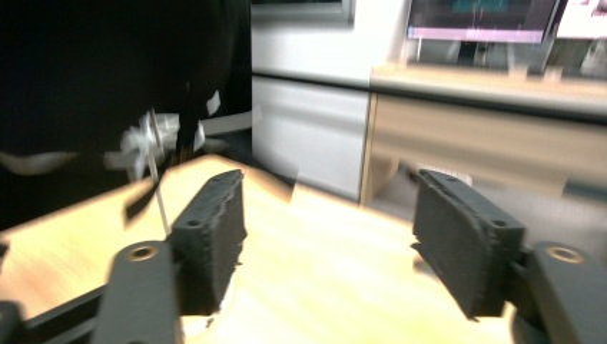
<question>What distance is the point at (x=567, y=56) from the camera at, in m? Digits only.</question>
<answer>1.42</answer>
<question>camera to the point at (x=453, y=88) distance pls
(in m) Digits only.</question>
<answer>1.21</answer>
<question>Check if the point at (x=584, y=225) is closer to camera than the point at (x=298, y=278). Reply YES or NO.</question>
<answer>NO.</answer>
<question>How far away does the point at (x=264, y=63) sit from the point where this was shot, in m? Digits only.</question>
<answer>1.56</answer>
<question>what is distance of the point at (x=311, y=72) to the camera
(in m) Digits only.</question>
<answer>1.45</answer>
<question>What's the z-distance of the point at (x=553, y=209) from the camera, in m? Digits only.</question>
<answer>1.61</answer>
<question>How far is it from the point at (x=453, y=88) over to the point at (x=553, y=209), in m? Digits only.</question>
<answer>0.98</answer>
